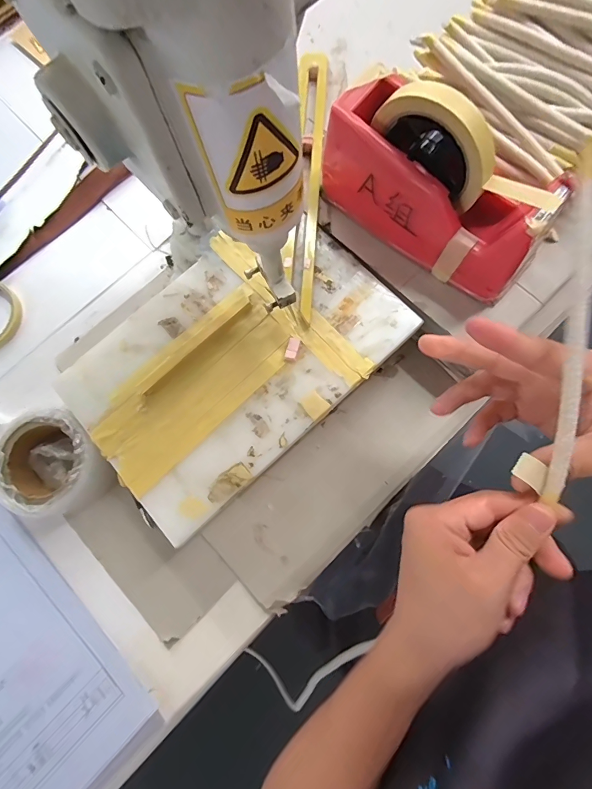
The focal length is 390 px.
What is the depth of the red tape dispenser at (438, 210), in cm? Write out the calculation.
Edge pixels: (334, 101), (534, 252)
Physical span: about 20.2 cm
Span in the image = sqrt((534 - 334)^2 + (252 - 101)^2) = 251 px
Depth = focal length * physical span / span in the image = 390 * 20.2 / 251 = 31.4 cm
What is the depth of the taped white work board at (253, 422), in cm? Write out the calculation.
Edge pixels: (140, 504), (383, 284)
Physical span: about 30.6 cm
Span in the image = sqrt((383 - 140)^2 + (504 - 284)^2) = 328 px
Depth = focal length * physical span / span in the image = 390 * 30.6 / 328 = 36.4 cm
